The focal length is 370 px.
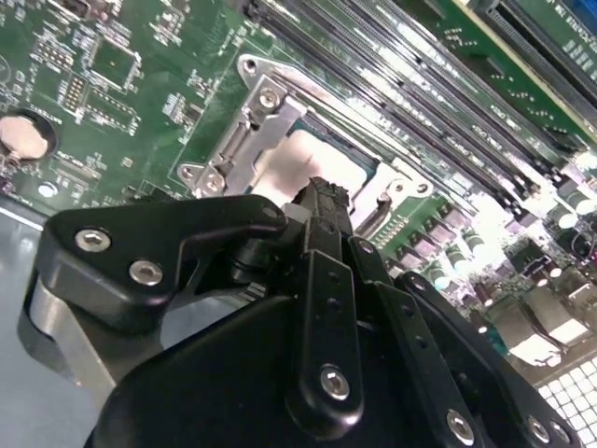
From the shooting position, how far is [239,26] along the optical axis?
138 mm

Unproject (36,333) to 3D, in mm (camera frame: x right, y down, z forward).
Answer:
(-53, 23, 75)

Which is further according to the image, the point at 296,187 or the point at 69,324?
the point at 296,187

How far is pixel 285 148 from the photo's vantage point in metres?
0.156

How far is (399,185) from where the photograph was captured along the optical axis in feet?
0.552

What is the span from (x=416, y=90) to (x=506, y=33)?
0.116ft

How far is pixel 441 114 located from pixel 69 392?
30.8cm

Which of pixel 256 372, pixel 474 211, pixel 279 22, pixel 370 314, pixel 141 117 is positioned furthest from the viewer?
pixel 474 211

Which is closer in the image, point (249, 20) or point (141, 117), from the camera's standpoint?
point (249, 20)

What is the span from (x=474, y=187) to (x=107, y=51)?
16.7 centimetres

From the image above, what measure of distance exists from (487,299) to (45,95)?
0.231 m

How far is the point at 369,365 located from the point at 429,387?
0.044 ft

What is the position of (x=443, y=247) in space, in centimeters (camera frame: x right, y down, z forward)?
(7.6, 1.3, 19.2)

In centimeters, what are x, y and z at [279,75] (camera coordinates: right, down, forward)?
(-0.7, -5.8, 14.5)

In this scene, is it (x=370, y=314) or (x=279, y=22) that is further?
(x=279, y=22)

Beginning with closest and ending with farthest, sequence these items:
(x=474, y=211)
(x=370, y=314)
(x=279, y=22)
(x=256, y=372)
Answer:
(x=256, y=372), (x=370, y=314), (x=279, y=22), (x=474, y=211)

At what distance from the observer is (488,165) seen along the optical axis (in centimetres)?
16.5

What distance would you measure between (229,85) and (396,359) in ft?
0.395

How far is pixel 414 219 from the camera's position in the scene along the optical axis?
0.183 meters

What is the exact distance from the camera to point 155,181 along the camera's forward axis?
0.569 ft

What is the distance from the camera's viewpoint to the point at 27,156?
161 millimetres

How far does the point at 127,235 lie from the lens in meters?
0.076

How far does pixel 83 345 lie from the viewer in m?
0.065
